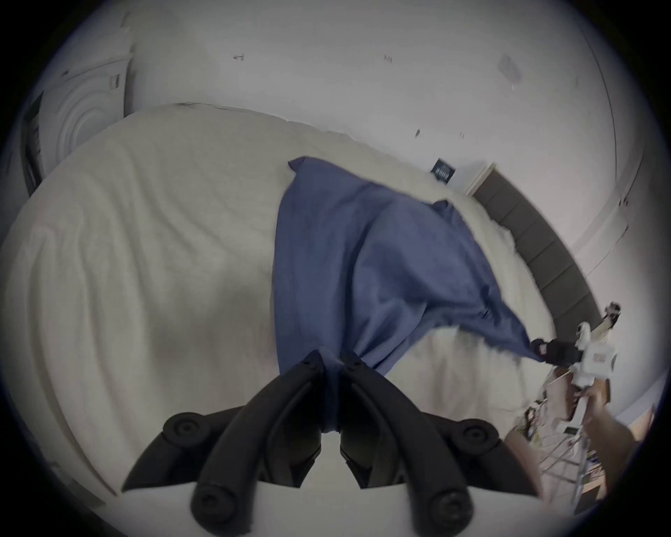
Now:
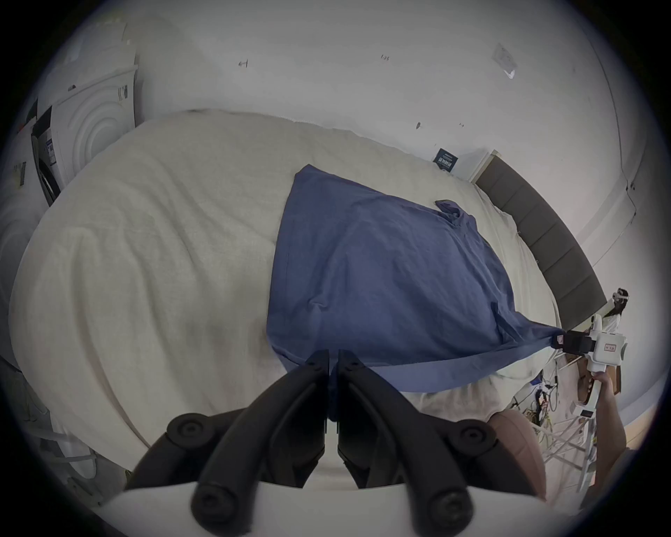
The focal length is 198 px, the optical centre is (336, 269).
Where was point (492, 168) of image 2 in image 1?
[491, 181]
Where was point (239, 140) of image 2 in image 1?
[223, 133]
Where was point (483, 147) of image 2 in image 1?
[482, 159]
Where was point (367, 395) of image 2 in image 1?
on the gripper
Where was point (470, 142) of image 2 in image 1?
[468, 153]
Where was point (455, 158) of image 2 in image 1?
[453, 170]
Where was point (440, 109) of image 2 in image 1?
[440, 118]
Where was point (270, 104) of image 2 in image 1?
[263, 102]
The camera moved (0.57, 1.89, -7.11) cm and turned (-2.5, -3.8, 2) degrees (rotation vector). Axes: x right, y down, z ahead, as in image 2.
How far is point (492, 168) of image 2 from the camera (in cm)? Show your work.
Same point in image 1: (491, 181)
Lens distortion: too large to triangulate
Estimated depth ≈ 92.7 cm
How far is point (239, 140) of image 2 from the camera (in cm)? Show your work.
Same point in image 1: (223, 133)
Lens distortion: too large to triangulate
Estimated depth ≈ 44.6 cm
